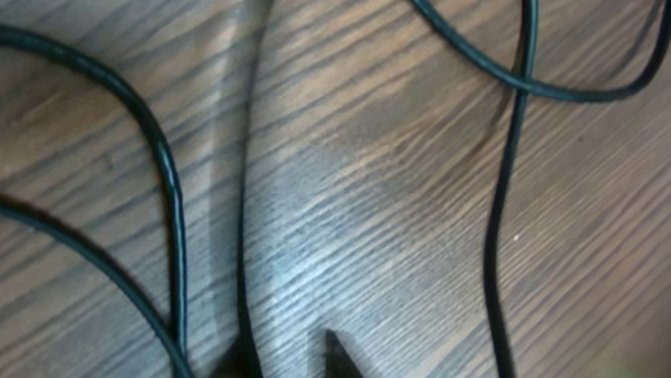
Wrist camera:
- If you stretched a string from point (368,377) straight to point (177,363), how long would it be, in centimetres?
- 8.1 cm
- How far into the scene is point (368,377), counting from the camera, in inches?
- 8.0 in
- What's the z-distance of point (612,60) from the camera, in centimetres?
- 21.0 cm
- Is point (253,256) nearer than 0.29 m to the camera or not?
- yes
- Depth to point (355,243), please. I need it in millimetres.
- 182 mm
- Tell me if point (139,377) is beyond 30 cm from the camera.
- no
